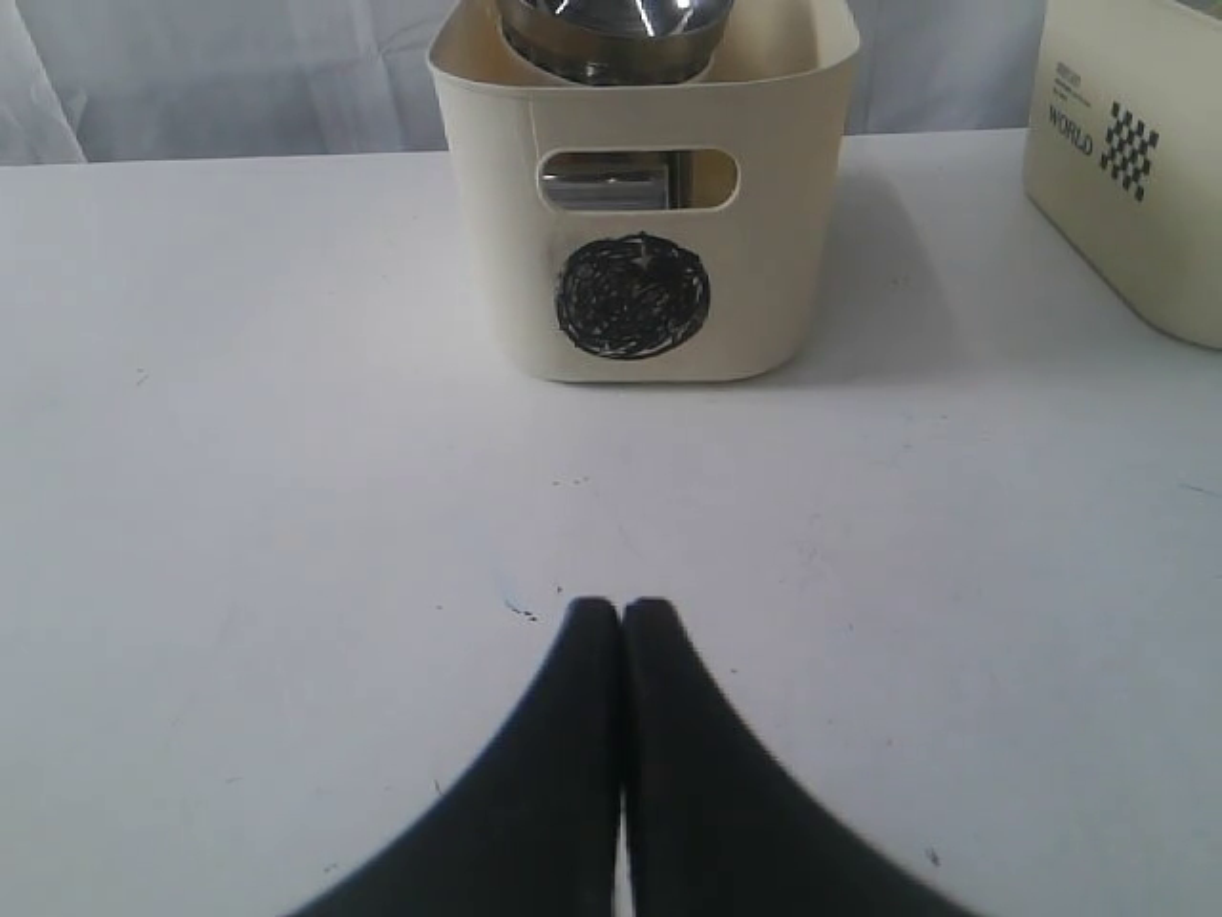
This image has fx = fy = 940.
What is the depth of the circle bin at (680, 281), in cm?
39.7
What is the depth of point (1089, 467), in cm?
38.2
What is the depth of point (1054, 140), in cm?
53.0
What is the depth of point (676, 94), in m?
0.34
